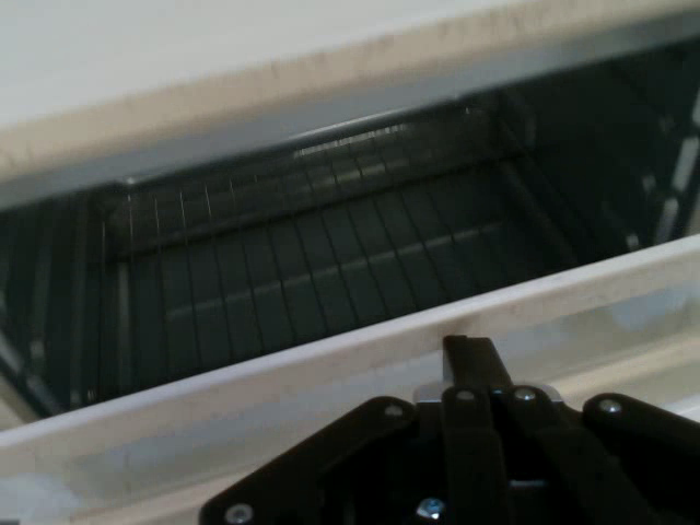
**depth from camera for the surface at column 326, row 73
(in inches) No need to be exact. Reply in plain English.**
The camera is separated from the surface at column 326, row 73 by 9 in.

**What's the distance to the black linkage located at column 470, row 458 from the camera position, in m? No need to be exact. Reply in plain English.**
The black linkage located at column 470, row 458 lies at roughly 0.11 m from the camera.

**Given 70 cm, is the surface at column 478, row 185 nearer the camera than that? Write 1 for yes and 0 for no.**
1

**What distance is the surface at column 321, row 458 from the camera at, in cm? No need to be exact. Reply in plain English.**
The depth of the surface at column 321, row 458 is 12 cm.

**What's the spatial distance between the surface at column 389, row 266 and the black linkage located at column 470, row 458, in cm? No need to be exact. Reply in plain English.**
Between the surface at column 389, row 266 and the black linkage located at column 470, row 458, the distance is 36 cm.

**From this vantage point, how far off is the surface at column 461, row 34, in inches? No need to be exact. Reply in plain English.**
From where the picture was taken, the surface at column 461, row 34 is about 10 in away.

